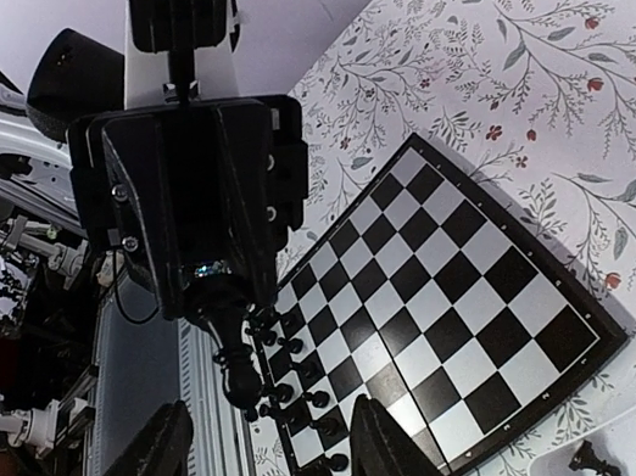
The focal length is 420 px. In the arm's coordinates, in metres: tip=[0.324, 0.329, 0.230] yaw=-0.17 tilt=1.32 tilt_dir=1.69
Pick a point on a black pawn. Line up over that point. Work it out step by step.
Black pawn: at (318, 399)
Spot straight below the gripper: (522, 441)
Gap right in the picture: about -0.162 m
Gap up in the picture: about 0.081 m
Picture right, in the arm's axes = (cos(yaw), sin(yaw)) = (cos(-0.17), sin(-0.17)) = (0.986, -0.169)
Picture up, in the arm's axes = (-sin(yaw), cos(yaw)) = (0.169, 0.986)
Move = gap right * picture right + gap up * picture up = -0.162 * (0.986, -0.169) + 0.081 * (0.169, 0.986) = (-0.146, 0.107) m
Target = tip + move = (0.324, 0.329) + (-0.146, 0.107) = (0.178, 0.436) m
Length of the move = sqrt((-0.146)^2 + 0.107^2) = 0.181 m
Lined up already (within 0.02 m)? 0.181 >= 0.02, so no
